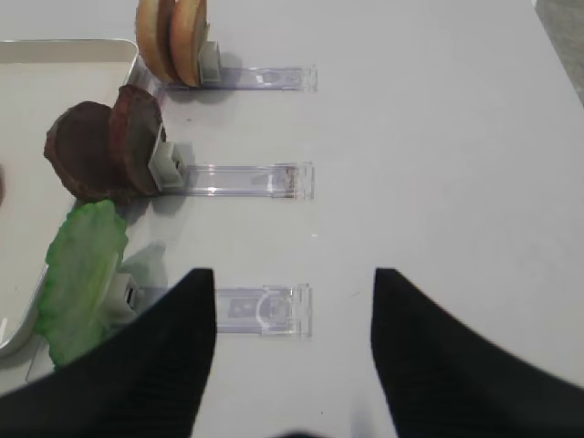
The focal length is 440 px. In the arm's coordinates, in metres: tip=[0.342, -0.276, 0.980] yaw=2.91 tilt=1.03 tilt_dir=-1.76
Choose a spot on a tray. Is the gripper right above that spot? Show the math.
Tray: pixel (47, 77)
Going straight down, the gripper lands at: (308, 430)
Gap right in the image: about -0.257 m
Gap up in the image: about 0.322 m
Image right, in the arm's axes = (cos(yaw), sin(yaw)) = (cos(2.91), sin(2.91)) = (-0.973, 0.230)
Image up, in the arm's axes = (-sin(yaw), cos(yaw)) = (-0.230, -0.973)
Move = gap right * image right + gap up * image up = -0.257 * (-0.973, 0.230) + 0.322 * (-0.230, -0.973) = (0.176, -0.372) m
Goal = tip + move = (0.342, -0.276) + (0.176, -0.372) = (0.518, -0.648) m
Length of the move = sqrt(0.176^2 + (-0.372)^2) = 0.412 m
Lined up (within 0.02 m)? 0.412 >= 0.02, so no
